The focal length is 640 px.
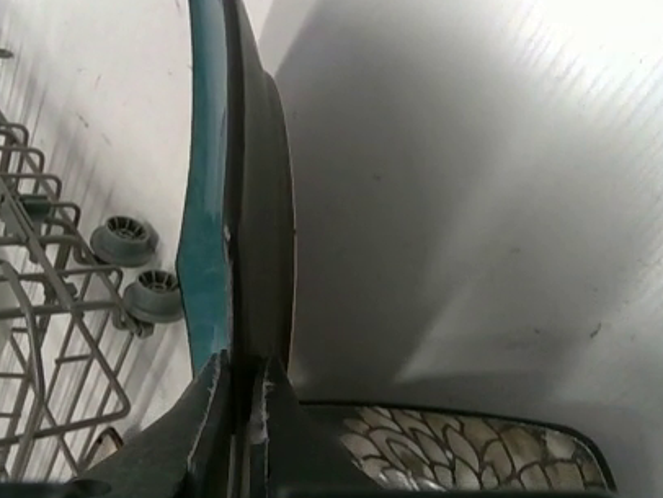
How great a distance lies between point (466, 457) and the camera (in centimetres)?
22.1

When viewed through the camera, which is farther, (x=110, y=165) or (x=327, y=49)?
(x=110, y=165)

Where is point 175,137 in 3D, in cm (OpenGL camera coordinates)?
(-8.8, 6.2, -36.0)

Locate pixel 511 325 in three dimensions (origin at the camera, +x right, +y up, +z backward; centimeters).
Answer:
(6.1, -2.7, -22.3)

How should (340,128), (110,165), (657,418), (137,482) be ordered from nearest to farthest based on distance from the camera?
(137,482) < (657,418) < (340,128) < (110,165)

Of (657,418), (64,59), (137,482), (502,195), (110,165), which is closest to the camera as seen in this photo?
(137,482)

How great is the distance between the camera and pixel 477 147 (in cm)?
23.2

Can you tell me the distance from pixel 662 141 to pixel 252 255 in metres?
0.124

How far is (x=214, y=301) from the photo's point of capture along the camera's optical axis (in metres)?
0.193

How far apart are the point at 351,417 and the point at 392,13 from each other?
15.8 centimetres

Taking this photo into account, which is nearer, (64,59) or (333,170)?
(333,170)

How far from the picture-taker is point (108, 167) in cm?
41.4

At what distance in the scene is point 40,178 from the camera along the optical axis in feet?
1.277

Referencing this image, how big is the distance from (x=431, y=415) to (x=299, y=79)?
0.515ft

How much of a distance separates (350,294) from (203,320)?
0.086 metres

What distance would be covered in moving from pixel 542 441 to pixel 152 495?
15.6 cm

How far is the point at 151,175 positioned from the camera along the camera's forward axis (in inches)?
14.89

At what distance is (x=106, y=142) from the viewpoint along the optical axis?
0.415 metres

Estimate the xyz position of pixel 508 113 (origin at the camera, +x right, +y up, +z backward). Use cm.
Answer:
(5.9, 4.5, -22.4)

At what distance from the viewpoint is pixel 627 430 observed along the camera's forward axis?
0.649ft

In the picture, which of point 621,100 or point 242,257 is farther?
point 621,100

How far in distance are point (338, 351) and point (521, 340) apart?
8.4cm

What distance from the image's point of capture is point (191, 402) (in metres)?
0.111
